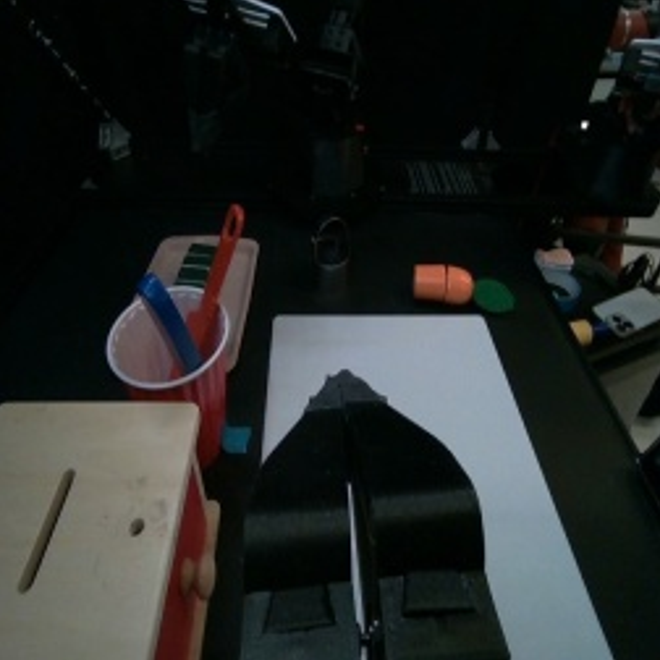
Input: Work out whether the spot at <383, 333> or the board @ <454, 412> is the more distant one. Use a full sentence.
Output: Of the spot at <383, 333> and the board @ <454, 412>, the more remote from the camera is the spot at <383, 333>.
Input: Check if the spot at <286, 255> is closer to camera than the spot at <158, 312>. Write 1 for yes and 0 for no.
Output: 0
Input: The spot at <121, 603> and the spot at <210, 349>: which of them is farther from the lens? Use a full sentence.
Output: In this photo, of the spot at <121, 603> and the spot at <210, 349>, the more distant one is the spot at <210, 349>.
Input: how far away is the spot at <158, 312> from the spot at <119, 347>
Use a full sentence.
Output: The spot at <119, 347> and the spot at <158, 312> sit about 8.9 cm from each other.
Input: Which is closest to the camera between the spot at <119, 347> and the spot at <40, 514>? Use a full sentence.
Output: Between the spot at <119, 347> and the spot at <40, 514>, the one that comes first in depth is the spot at <40, 514>.
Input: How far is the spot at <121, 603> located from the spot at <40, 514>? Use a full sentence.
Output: The spot at <40, 514> lies at a distance from the spot at <121, 603> of about 7.1 cm.
